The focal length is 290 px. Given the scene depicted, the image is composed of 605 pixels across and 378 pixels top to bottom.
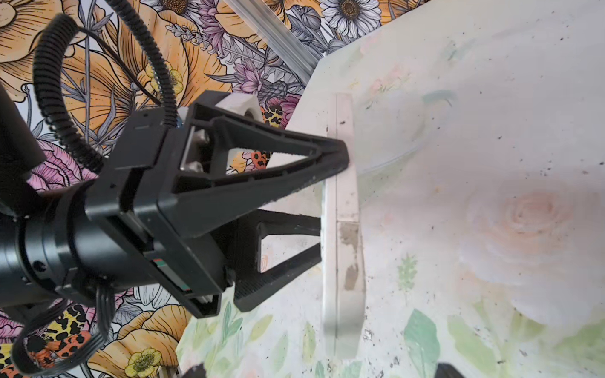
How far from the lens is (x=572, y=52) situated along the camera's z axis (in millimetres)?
248

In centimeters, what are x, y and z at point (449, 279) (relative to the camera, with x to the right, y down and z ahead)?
(12.6, 7.3, 23.1)

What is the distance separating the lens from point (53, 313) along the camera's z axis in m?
0.15

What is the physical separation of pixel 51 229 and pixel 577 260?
30.0 centimetres

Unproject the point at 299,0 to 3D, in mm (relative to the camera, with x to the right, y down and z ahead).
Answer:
(-4, -349, 612)

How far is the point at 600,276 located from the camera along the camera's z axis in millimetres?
161

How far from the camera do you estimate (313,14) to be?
624mm

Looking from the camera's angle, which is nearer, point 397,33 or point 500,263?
point 500,263

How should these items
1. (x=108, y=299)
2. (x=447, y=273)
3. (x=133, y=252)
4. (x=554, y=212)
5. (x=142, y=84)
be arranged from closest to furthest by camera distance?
(x=133, y=252) → (x=108, y=299) → (x=554, y=212) → (x=447, y=273) → (x=142, y=84)

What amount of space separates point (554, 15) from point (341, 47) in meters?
0.43

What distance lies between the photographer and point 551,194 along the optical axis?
0.671ft

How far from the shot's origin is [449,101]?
33.3 cm

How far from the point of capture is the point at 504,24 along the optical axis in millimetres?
325

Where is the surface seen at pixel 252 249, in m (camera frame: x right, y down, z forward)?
(-0.029, 0.034, 0.167)

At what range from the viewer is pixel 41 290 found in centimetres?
13.7

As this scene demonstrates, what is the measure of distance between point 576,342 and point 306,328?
0.816ft

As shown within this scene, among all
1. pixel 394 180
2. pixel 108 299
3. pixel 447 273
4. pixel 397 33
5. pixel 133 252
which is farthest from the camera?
pixel 397 33

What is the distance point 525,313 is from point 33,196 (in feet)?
0.97

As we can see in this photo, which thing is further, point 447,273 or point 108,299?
point 447,273

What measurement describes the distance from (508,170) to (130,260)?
0.28 metres

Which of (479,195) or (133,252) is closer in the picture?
(133,252)

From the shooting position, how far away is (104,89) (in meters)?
0.55

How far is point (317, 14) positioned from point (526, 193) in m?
0.54
